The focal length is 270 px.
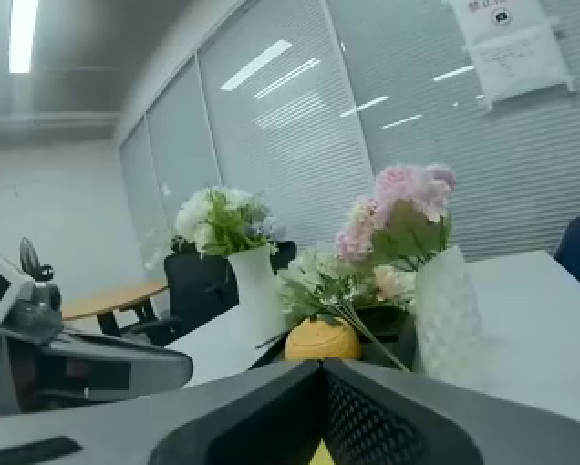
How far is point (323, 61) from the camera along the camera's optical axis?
1187 millimetres

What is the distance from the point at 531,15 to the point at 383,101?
673mm

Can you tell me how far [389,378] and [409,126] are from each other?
1132 mm

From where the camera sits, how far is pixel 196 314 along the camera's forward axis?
177.8 cm

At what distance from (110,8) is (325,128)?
8.787 ft

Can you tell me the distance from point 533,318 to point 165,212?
286.2 centimetres

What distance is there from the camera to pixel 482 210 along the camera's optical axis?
888 millimetres

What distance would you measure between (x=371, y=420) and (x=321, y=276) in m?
0.377

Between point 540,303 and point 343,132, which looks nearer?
point 540,303

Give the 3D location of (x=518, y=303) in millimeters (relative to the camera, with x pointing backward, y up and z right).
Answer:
(-426, -146, 446)

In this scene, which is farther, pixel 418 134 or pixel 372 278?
pixel 418 134

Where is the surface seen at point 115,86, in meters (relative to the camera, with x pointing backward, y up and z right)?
(-3.021, 1.832, -2.277)

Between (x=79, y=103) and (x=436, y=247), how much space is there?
4168mm

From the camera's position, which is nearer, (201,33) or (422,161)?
(422,161)

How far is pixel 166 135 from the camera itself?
2.367m

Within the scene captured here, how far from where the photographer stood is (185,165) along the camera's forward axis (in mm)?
2219

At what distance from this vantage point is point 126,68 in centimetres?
280.5

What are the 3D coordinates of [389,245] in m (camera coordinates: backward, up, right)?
(-0.261, -0.013, 0.098)

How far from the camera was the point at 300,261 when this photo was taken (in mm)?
468

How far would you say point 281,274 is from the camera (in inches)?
18.12

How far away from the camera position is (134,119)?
2.842 meters

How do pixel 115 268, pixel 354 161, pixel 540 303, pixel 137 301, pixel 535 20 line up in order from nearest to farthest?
pixel 540 303
pixel 535 20
pixel 354 161
pixel 137 301
pixel 115 268

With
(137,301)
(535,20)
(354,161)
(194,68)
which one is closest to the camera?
(535,20)
